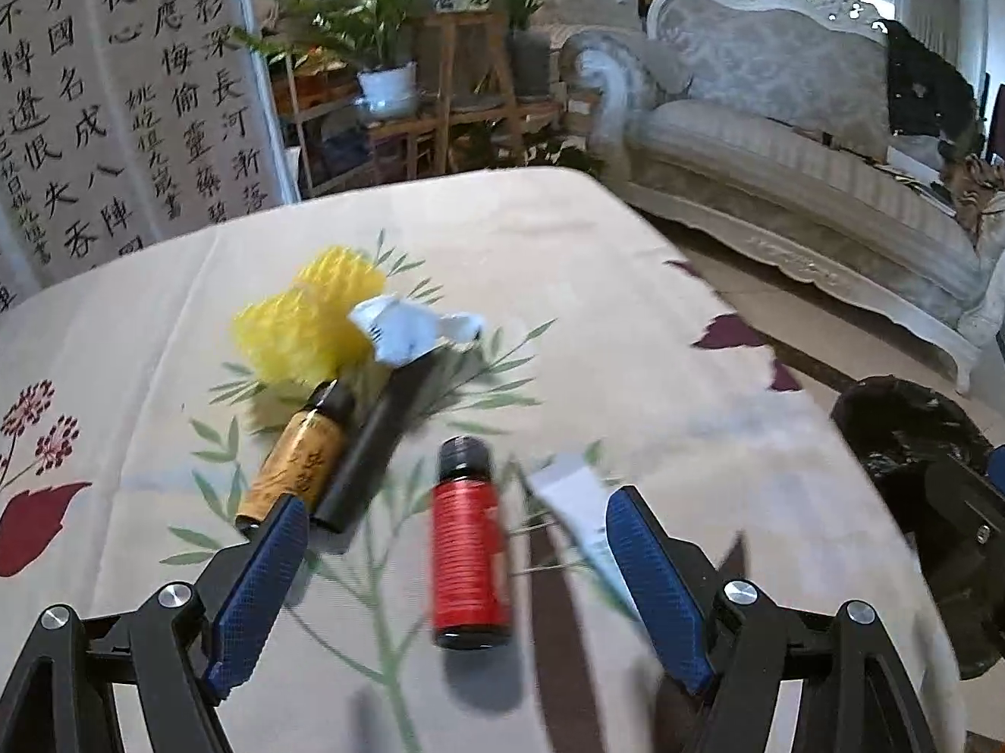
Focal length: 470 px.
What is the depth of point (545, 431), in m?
0.19
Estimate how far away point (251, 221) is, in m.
0.36
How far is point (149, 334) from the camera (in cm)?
25.8
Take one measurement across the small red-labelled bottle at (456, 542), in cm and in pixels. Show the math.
Physical size ≈ 2.3 cm
Edge pixels: (431, 543), (505, 542)
Apparent size = √((505 - 431)² + (543 - 542)²) = 74 px
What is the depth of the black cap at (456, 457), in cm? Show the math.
Physical size ≈ 1.8 cm
Edge pixels: (438, 458), (489, 457)
Apparent size = √((489 - 438)² + (458 - 457)²) = 51 px
Depth = focal length · physical size / apparent size = 470 · 1.8 / 51 = 16.6 cm
